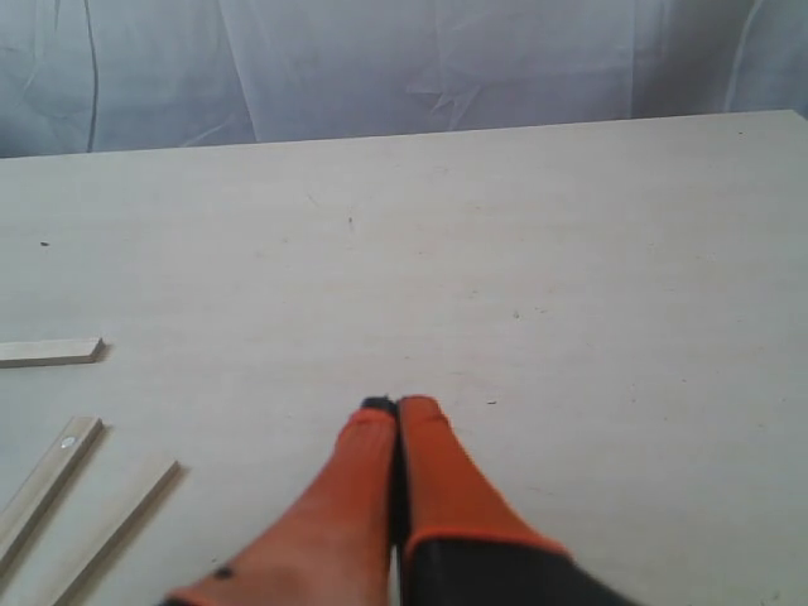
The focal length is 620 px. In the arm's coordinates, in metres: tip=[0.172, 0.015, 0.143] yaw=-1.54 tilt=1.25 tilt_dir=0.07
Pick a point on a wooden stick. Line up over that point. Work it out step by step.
Wooden stick: at (27, 508)
Spot straight below the gripper: below the image
Error right in the image ≈ -0.209 m
Error up in the image ≈ 0.101 m
Image right, in the arm's axes = (cos(yaw), sin(yaw)) = (cos(-1.54), sin(-1.54)) = (0.031, -1.000)
Image up, in the arm's axes = (-sin(yaw), cos(yaw)) = (1.000, 0.031)
Move = error right * image right + error up * image up = -0.209 * (0.031, -1.000) + 0.101 * (1.000, 0.031) = (0.095, 0.212) m
Goal = tip + move = (0.172, 0.015) + (0.095, 0.212) = (0.267, 0.227) m
Length of the move = sqrt(0.095^2 + 0.212^2) = 0.232 m
Lined up already (within 0.02 m)? 0.232 >= 0.02, so no
